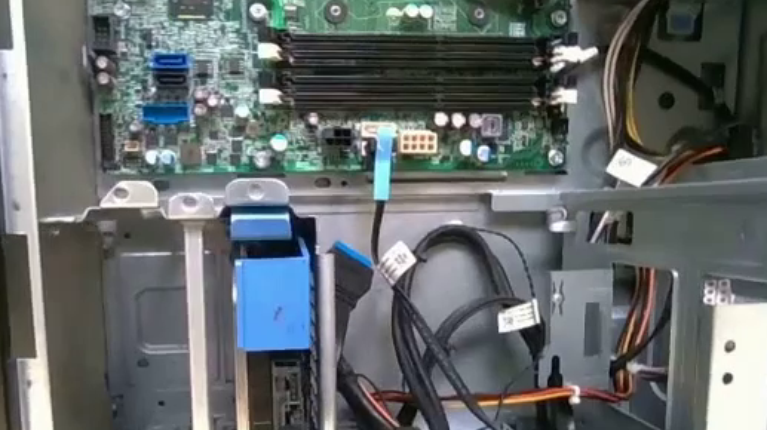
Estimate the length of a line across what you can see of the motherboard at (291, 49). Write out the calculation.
Actual size ≈ 22.8 cm
Opposite edges: (89, 49), (546, 49)
Apparent size = 546 - 89 = 457 px
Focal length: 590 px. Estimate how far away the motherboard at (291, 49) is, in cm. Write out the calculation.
Depth = focal length * actual size / apparent size = 590 * 22.8 / 457 = 29.4 cm
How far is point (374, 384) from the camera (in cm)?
32.8
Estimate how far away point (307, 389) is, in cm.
17.6
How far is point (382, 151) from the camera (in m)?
0.28
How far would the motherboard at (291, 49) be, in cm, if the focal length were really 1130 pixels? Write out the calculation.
Depth = focal length * actual size / apparent size = 1130 * 22.8 / 457 = 56.4 cm
